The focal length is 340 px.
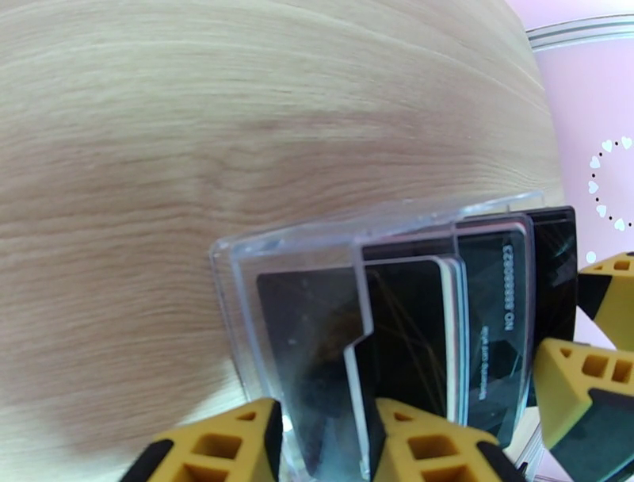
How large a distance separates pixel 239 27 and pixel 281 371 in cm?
12.0

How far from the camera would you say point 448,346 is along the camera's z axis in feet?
0.26

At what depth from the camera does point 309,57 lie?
0.390 feet

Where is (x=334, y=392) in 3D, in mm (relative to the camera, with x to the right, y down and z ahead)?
(4, 40, 85)

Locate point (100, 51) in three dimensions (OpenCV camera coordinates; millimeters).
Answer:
(-68, -61, 71)

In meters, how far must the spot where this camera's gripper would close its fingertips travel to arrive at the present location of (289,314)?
0.03

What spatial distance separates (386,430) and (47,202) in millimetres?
107

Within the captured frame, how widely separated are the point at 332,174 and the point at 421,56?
11.0cm

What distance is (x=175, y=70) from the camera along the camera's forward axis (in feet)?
0.29

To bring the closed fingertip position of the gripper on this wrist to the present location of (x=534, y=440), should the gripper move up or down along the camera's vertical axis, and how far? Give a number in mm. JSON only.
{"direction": "down", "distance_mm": 308}

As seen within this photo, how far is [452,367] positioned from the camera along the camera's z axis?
80 millimetres

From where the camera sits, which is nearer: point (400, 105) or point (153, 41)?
point (153, 41)

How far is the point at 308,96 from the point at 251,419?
0.11 m

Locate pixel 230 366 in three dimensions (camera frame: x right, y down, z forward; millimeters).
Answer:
(-29, 39, 102)

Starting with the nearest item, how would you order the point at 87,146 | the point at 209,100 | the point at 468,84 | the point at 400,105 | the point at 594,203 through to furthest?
1. the point at 87,146
2. the point at 209,100
3. the point at 400,105
4. the point at 468,84
5. the point at 594,203

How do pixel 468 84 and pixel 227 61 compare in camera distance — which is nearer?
pixel 227 61

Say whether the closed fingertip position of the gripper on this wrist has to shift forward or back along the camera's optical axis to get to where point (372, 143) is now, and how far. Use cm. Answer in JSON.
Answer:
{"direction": "forward", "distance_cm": 5.0}

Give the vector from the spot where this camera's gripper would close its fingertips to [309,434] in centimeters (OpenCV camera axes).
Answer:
(-0.5, 1.1, 0.3)

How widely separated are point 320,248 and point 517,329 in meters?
0.07

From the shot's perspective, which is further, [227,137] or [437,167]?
[437,167]

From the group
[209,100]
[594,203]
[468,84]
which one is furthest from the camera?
[594,203]

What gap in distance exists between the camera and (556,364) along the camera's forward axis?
0.280 ft

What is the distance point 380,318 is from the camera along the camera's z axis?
83 mm

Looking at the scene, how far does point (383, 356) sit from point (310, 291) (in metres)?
0.03

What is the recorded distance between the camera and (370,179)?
139mm

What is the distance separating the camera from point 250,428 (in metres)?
0.07

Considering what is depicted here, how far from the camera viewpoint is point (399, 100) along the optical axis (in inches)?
5.99
